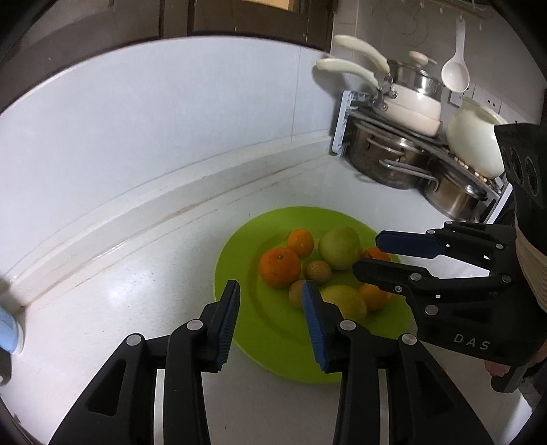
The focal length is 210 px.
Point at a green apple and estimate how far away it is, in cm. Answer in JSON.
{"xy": [338, 246], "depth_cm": 21.0}
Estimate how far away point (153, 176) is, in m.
0.248
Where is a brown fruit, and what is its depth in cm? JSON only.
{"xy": [318, 271], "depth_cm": 21.1}
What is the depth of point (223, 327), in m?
0.082
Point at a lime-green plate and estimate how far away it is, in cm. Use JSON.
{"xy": [270, 332], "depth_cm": 17.4}
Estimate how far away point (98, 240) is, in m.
0.216
